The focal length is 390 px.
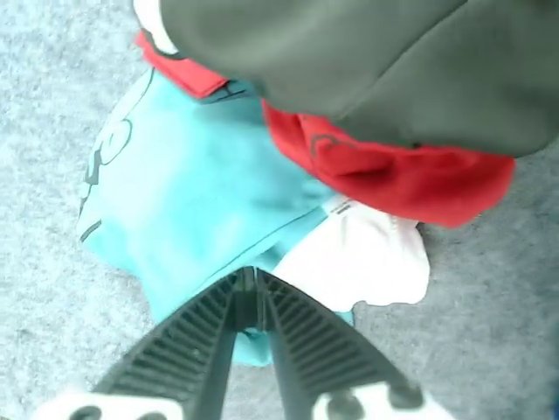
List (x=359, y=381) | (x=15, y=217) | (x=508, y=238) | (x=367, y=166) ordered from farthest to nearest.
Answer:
1. (x=15, y=217)
2. (x=508, y=238)
3. (x=367, y=166)
4. (x=359, y=381)

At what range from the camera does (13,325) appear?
0.933ft

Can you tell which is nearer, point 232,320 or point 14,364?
point 232,320

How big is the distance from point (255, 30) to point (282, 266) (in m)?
0.12

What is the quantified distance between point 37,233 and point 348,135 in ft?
0.78

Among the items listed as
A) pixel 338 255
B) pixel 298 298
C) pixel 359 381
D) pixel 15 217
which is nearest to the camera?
pixel 359 381

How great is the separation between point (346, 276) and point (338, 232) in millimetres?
25

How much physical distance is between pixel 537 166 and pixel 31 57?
323mm

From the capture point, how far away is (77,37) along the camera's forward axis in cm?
25.3

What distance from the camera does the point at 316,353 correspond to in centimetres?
9.0

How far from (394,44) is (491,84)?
4.5cm

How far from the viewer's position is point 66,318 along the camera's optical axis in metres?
0.28

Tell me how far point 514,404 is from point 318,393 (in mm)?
239

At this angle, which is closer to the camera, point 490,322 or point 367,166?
point 367,166

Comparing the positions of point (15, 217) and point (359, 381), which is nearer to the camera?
point (359, 381)

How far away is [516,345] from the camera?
246 mm

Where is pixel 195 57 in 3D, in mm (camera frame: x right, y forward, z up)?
(-26, 124, 48)

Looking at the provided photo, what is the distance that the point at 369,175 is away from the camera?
0.569 feet

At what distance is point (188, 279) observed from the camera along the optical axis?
0.567ft

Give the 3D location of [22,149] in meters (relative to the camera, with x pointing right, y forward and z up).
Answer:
(-0.173, 0.267, 0.042)

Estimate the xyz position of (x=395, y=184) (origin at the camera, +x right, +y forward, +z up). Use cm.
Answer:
(5.0, 16.9, 1.1)

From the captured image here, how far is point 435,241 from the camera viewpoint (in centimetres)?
24.3

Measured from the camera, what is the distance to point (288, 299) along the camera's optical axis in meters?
0.11
